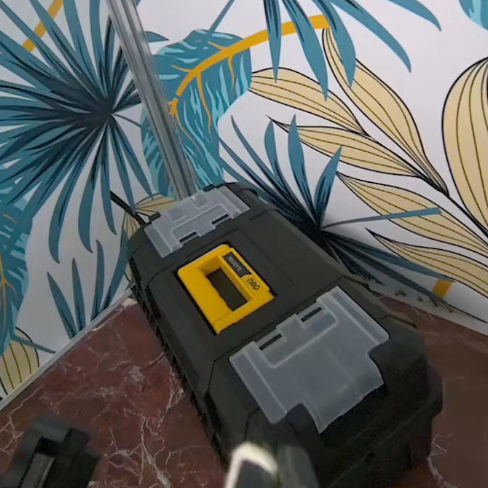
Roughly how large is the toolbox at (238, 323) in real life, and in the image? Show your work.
True size ≈ 42.1 cm
Endpoints: (134, 234), (406, 469)
Size in pixels = √((406 − 134)² + (469 − 234)²) = 359 px
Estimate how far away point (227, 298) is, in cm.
53.6
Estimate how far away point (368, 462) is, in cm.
44.0
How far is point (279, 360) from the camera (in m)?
0.452
